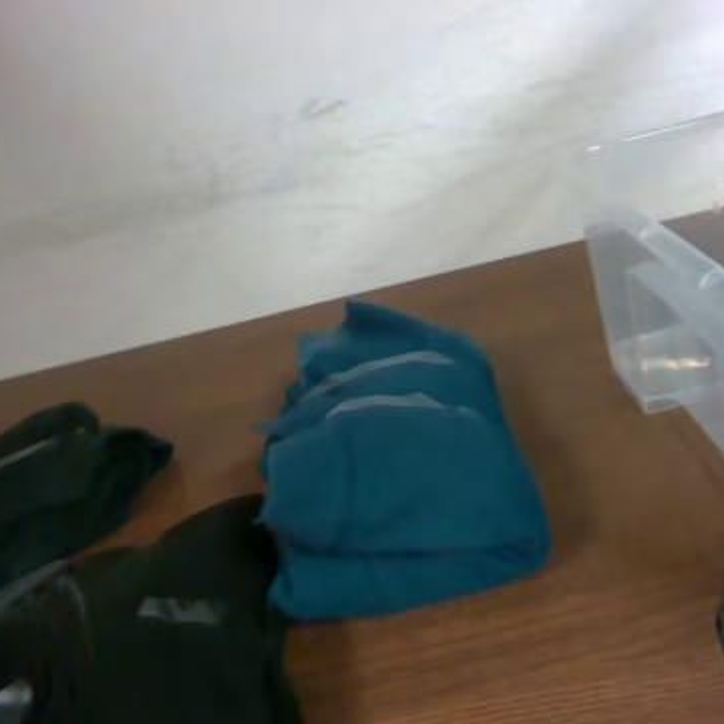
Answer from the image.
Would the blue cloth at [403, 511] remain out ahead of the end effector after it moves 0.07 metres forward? Yes.
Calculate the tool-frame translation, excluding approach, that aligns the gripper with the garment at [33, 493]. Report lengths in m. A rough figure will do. Go 0.23 metres left and 0.17 metres down.
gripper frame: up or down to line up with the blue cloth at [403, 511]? It's down.
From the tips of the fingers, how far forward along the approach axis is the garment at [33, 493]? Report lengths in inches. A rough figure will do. Approximately 10 inches.
